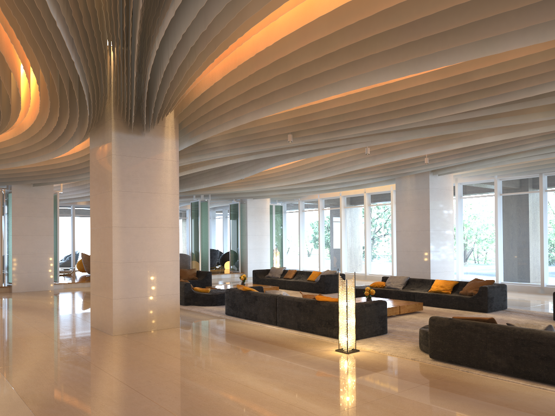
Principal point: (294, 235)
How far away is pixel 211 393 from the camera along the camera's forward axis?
5073mm

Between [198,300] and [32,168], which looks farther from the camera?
[32,168]

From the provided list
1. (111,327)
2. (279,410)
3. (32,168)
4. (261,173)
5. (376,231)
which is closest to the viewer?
(279,410)

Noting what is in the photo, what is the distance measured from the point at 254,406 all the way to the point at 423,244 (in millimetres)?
10615

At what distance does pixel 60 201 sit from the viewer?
22.8 metres

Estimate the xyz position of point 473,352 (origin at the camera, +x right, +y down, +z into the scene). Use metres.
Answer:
(2.18, 1.42, 5.84)

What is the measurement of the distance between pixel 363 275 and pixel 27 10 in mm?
16115

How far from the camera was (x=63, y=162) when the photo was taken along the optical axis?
44.4 ft

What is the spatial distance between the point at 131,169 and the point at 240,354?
393 cm

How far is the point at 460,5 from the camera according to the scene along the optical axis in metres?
4.64

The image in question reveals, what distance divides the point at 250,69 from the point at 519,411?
201 inches

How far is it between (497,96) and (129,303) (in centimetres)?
677

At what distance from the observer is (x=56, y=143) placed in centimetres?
1015

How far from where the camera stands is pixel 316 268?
22.0 meters

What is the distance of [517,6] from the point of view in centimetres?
430

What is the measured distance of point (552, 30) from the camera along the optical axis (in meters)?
4.59

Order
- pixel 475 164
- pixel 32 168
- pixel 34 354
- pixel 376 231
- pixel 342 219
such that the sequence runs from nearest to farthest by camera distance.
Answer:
pixel 34 354 → pixel 475 164 → pixel 32 168 → pixel 376 231 → pixel 342 219

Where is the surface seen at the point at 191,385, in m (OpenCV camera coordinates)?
(-1.15, 1.67, 5.35)

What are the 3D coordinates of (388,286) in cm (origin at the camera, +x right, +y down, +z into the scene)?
(250, 135, 1269)

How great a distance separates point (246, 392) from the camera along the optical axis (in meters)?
5.08

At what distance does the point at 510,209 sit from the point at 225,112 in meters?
10.6

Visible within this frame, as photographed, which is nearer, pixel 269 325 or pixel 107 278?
pixel 107 278

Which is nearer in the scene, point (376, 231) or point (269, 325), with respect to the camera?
point (269, 325)
